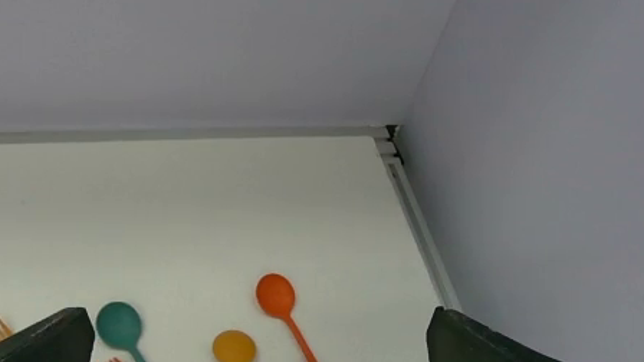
**Question:** If the gripper and the thin teal utensil @ 118,323 were listed in the camera's left-to-right order, would the thin teal utensil @ 118,323 come first?
**Answer:** Yes

**Question:** Should a rope on the thin teal utensil @ 118,323 be pulled rightwards to centre it in the frame?
**Answer:** Yes

